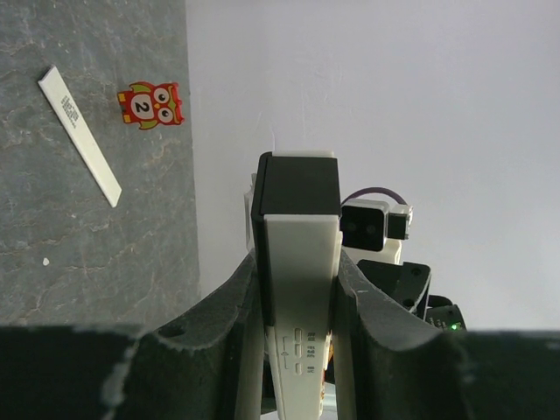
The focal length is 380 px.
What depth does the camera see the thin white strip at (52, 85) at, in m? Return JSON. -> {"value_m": 0.31}
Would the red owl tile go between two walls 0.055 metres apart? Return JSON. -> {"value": false}
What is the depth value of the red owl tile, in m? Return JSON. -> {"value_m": 0.45}
